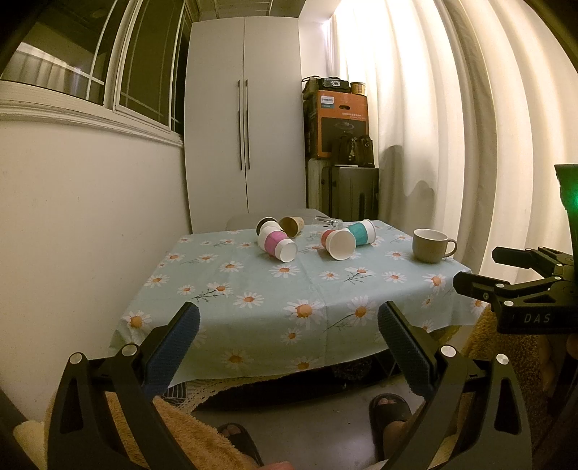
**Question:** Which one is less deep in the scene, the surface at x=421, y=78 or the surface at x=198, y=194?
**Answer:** The surface at x=421, y=78.

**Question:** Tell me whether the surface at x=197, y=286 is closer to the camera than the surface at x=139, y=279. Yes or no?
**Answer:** Yes.

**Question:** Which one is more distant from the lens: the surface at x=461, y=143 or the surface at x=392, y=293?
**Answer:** The surface at x=461, y=143.

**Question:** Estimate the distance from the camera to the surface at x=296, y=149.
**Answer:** 178.0 cm.

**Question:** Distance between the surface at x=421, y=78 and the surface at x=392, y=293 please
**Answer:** 124.8 cm.

